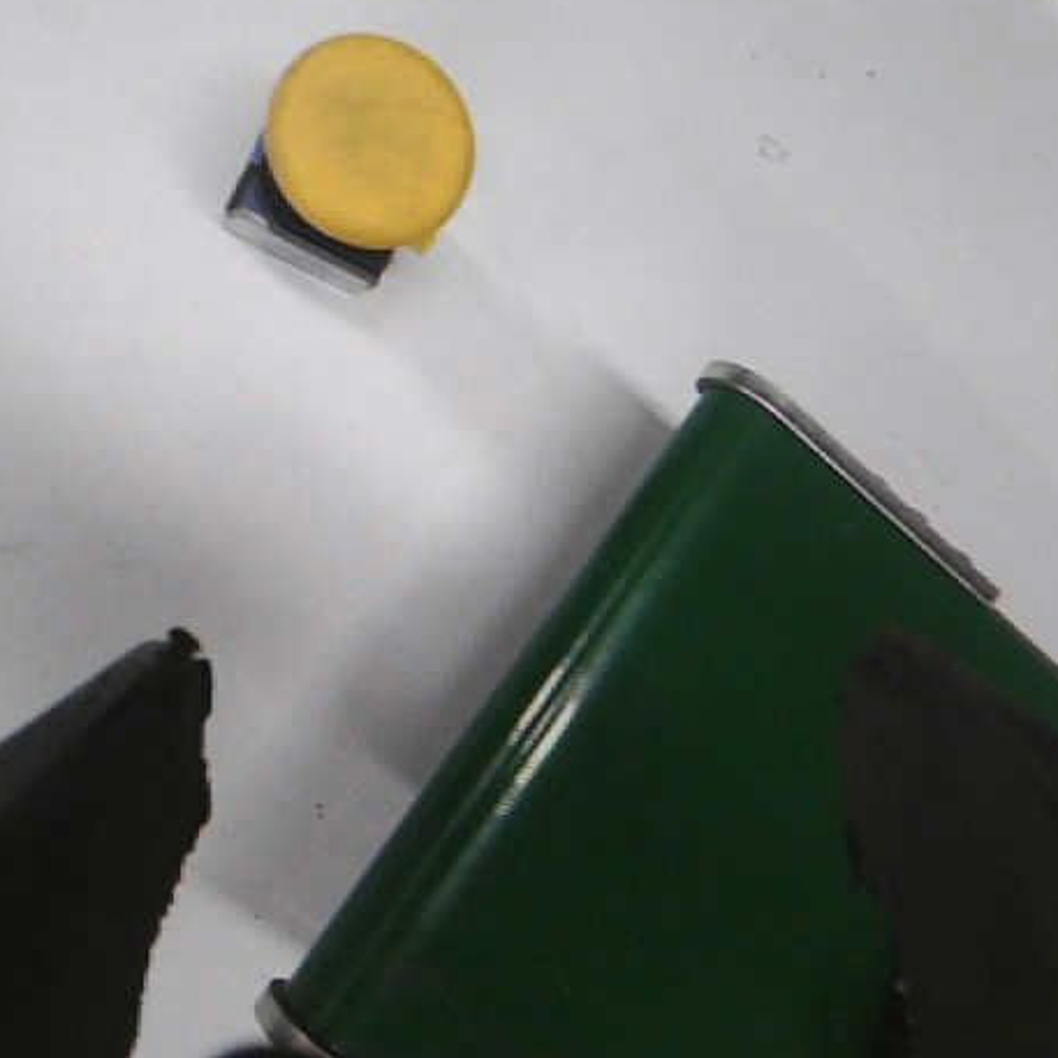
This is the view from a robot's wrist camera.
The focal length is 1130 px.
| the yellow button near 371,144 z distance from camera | 20.7cm |
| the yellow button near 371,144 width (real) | 3.8cm |
